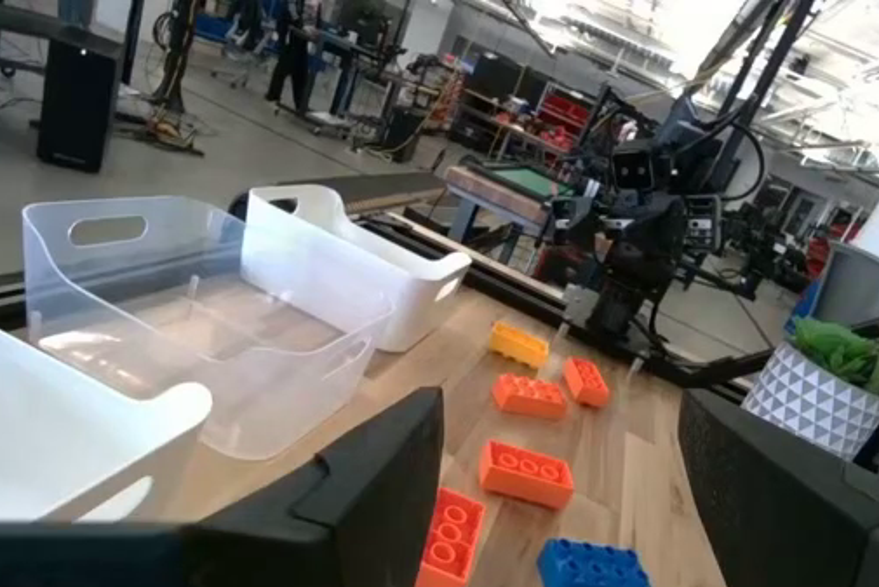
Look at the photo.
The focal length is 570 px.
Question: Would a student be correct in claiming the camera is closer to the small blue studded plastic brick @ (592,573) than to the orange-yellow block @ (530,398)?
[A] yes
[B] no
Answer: [A]

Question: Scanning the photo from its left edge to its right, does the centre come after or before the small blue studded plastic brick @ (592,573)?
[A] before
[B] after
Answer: [A]

